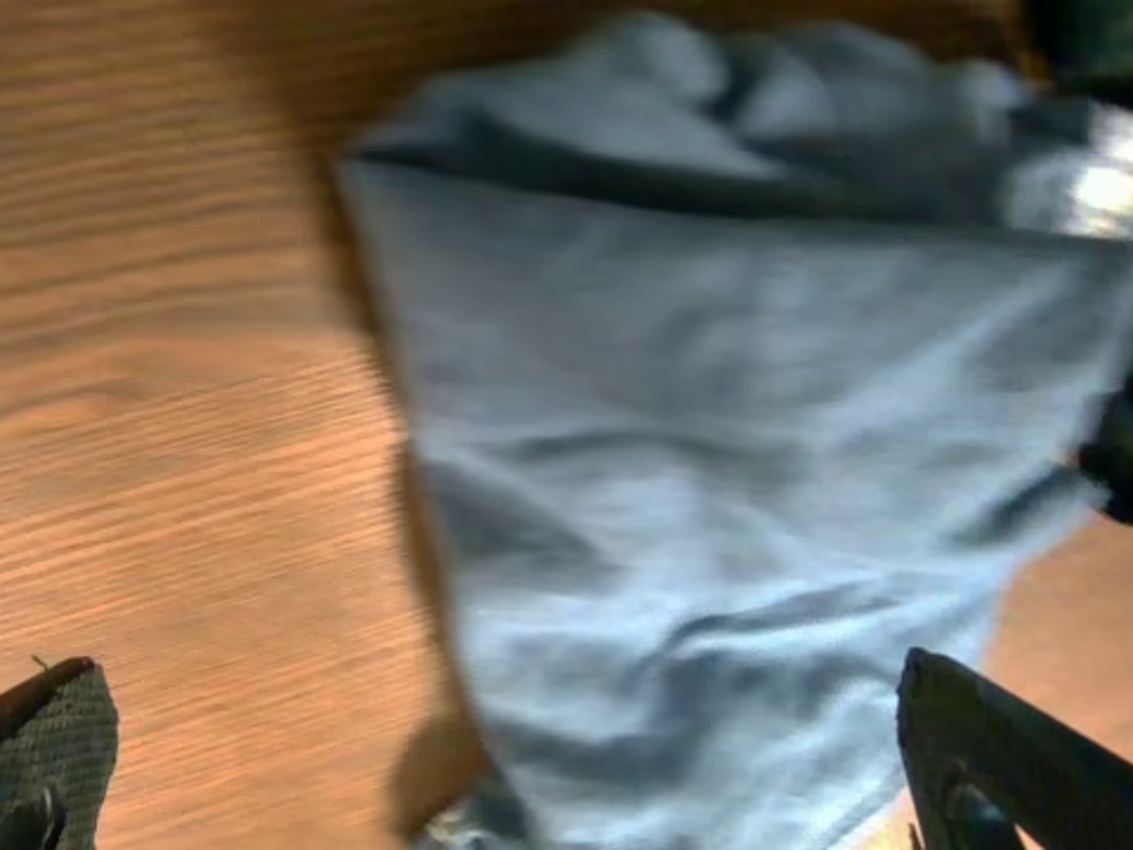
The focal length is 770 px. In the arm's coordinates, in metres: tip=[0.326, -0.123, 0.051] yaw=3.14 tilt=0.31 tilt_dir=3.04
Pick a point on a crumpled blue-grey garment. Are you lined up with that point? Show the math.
Crumpled blue-grey garment: pixel (744, 473)
Going straight down, the gripper lands at: (379, 467)
Gap right in the picture ≈ 0.064 m
Gap up in the picture ≈ 0.002 m
Picture right, in the arm's axes = (cos(yaw), sin(yaw)) = (cos(3.14), sin(3.14)) = (-1.000, 0.002)
Picture up, in the arm's axes = (-sin(yaw), cos(yaw)) = (-0.002, -1.000)
Move = gap right × picture right + gap up × picture up = 0.064 × (-1.000, 0.002) + 0.002 × (-0.002, -1.000) = (-0.064, -0.002) m
Goal = tip + move = (0.326, -0.123) + (-0.064, -0.002) = (0.262, -0.125) m
Distance to move = √((-0.064)² + (-0.002)²) = 0.064 m
Lined up (within 0.02 m)? 0.064 ≥ 0.02, so no
